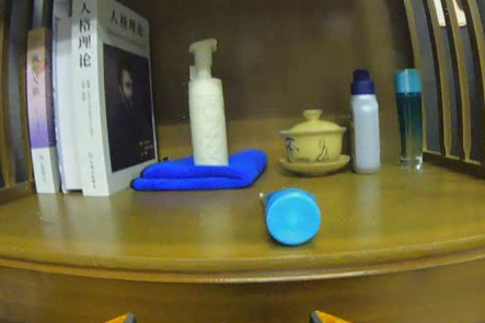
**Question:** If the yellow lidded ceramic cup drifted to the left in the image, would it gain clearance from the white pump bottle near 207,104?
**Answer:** no

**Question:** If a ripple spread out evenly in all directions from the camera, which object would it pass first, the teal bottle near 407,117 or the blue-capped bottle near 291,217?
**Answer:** the blue-capped bottle

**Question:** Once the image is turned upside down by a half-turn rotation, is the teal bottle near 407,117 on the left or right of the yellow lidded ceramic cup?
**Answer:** left

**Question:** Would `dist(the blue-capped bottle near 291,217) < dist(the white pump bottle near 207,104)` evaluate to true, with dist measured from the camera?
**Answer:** yes

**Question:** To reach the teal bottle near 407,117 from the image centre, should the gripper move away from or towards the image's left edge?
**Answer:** away from

